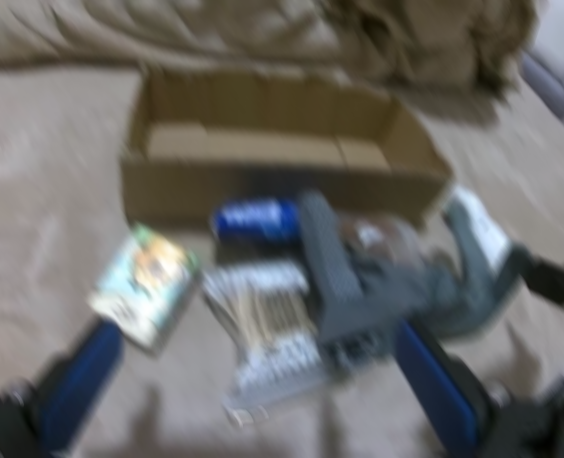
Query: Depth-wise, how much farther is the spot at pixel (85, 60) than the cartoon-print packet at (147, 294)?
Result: 180 millimetres.
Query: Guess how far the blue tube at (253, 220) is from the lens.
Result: 191 millimetres.
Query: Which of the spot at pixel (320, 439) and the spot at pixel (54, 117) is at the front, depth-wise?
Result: The spot at pixel (320, 439).
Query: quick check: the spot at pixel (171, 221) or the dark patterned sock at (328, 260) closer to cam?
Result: The dark patterned sock at (328, 260).
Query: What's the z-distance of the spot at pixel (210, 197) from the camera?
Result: 209 millimetres.
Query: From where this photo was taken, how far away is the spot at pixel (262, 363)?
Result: 166 millimetres.
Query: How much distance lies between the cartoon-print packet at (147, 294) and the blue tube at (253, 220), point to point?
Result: 76 millimetres.
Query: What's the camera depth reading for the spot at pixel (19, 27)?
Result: 281 millimetres.
